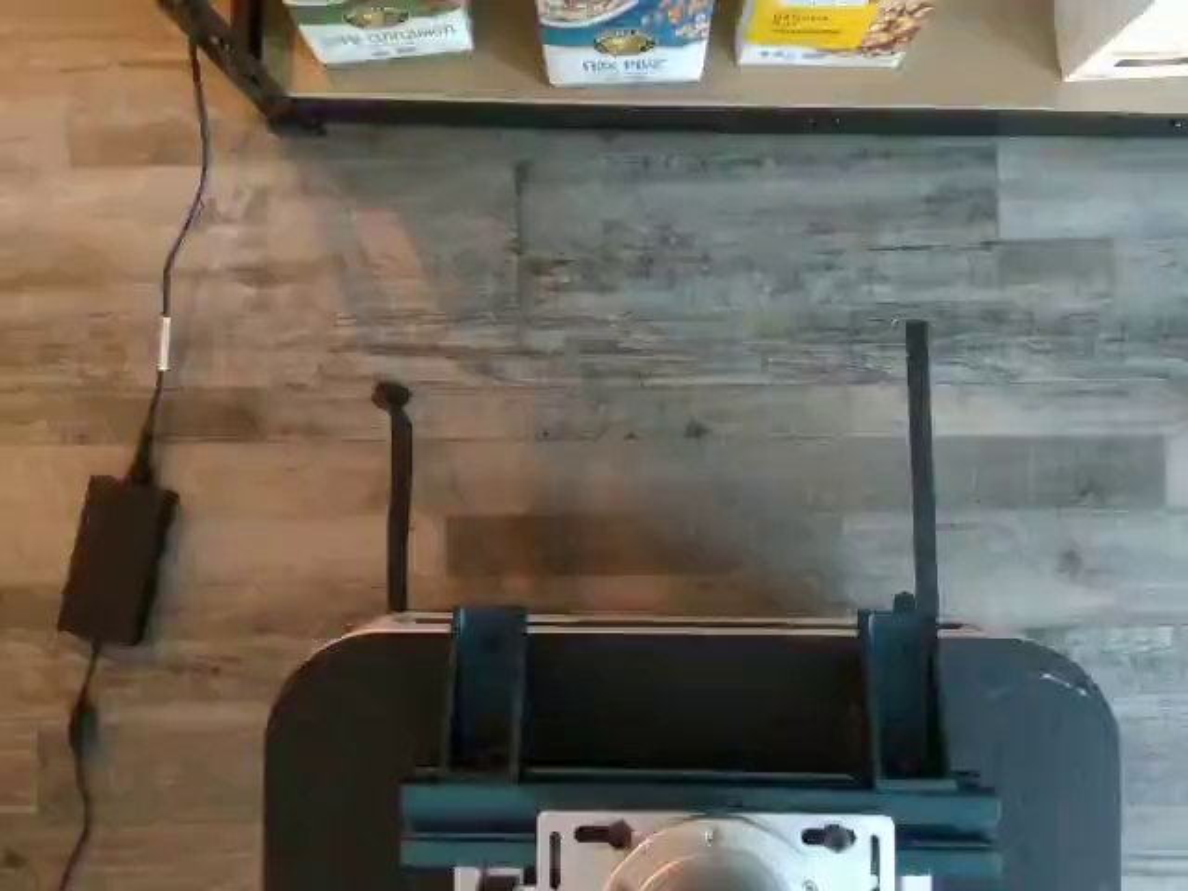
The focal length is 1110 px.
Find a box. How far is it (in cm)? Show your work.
Position in the image: (600, 41)
Edges: (542, 42), (706, 42)
Apparent size = 706 - 542 = 164 px
Physical size: about 12.2 cm
Distance from the camera = focal length * physical size / apparent size = 1110 * 12.2 / 164 = 82.6 cm
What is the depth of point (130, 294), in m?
1.002
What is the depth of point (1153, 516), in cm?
97.8
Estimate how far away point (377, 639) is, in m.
0.654
